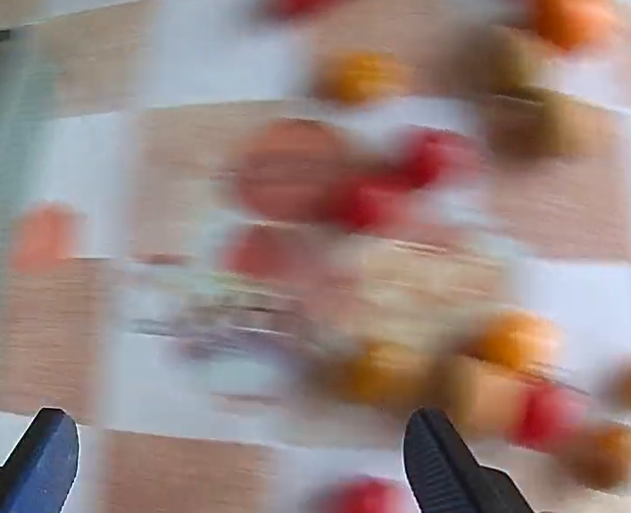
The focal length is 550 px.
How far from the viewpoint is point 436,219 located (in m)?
0.191

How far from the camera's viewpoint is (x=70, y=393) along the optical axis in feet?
0.611

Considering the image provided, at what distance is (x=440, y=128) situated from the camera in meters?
0.199

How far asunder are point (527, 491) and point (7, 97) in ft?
0.785

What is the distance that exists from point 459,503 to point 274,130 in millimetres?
157

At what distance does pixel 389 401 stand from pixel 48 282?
0.137 m

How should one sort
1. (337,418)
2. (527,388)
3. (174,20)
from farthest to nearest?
(174,20) → (337,418) → (527,388)

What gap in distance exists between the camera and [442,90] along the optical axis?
20.4cm

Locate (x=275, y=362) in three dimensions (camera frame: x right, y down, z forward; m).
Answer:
(-0.013, 0.036, 0.183)

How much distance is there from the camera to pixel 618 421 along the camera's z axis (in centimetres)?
16.6

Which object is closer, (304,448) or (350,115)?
(304,448)

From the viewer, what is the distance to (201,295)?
7.54 inches

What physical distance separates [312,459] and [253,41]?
0.545 ft

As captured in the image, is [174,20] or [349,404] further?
[174,20]

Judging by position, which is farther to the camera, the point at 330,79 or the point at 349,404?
the point at 330,79

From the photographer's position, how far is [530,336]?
16.0 centimetres

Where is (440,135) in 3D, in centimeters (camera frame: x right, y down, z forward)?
(4.3, -4.1, 17.9)

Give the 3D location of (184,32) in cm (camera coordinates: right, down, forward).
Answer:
(-5.6, -10.0, 22.4)

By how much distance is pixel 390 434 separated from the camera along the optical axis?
0.569 ft

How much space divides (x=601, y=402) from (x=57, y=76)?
0.849ft

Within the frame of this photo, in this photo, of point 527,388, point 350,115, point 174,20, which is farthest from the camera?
point 174,20

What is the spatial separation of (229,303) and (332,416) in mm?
53

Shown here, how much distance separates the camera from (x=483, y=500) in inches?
3.10
